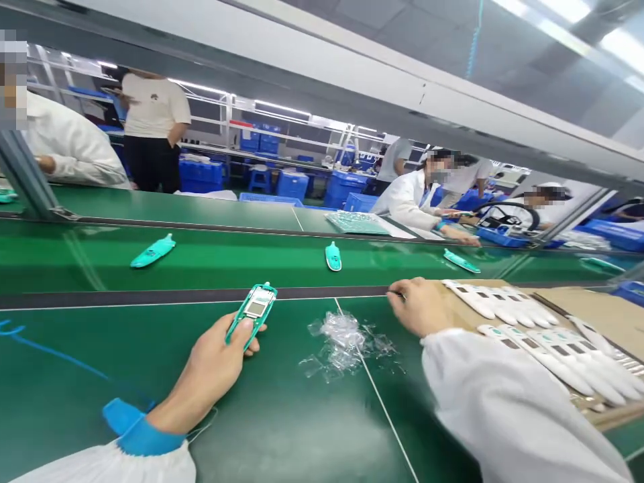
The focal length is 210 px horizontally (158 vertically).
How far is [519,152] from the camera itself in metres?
0.604

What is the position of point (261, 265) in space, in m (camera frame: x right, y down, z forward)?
(-0.434, 0.221, 1.478)

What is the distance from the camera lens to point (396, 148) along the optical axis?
8.208 feet

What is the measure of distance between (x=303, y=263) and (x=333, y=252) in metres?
0.853

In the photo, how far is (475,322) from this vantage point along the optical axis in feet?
1.319

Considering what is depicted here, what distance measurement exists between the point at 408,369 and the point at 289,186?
3266 mm

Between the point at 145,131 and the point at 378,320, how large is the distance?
92.38 inches

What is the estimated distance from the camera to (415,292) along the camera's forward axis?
0.332 meters

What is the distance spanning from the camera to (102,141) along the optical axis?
0.742m

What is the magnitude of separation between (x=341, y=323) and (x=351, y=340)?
0.135 ft

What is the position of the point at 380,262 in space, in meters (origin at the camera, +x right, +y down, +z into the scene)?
(0.409, 0.195, 1.462)

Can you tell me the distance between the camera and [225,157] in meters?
3.231

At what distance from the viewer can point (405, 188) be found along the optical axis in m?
1.088

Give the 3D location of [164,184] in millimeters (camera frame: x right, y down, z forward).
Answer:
(-1636, -779, 2144)

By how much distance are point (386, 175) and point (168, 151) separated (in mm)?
2346

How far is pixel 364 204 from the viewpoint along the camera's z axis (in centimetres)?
211.2

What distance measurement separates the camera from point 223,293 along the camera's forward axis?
0.400 metres
